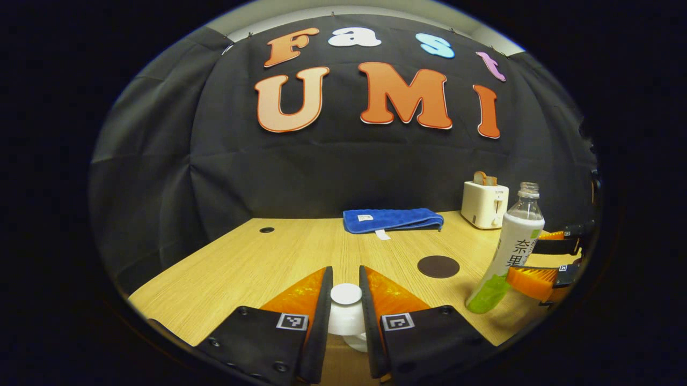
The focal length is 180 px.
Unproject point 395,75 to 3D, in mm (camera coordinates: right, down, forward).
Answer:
(200, -533, 484)

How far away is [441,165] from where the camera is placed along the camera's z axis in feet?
1.869

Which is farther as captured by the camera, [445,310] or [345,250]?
[345,250]

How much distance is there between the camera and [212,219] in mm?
571

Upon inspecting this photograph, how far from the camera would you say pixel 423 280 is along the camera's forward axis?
0.271m

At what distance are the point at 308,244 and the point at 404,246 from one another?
0.273 meters

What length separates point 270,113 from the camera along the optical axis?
0.566 meters

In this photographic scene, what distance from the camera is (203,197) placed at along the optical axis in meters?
0.533

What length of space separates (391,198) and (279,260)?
46.9cm

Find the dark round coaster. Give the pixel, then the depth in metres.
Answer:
(438, 266), 0.305 metres

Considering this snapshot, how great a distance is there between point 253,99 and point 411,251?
0.853m

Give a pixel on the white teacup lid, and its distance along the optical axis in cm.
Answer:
[345, 316], 8.2 cm

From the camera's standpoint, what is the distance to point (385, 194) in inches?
25.23

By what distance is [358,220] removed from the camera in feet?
1.997

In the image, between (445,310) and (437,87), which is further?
(437,87)

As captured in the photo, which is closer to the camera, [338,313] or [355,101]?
[338,313]

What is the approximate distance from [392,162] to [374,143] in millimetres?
102

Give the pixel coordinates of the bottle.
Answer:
(510, 252)

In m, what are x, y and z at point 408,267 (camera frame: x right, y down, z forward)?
(0.142, 0.177, 0.330)

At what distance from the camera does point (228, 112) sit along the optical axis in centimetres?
52.7
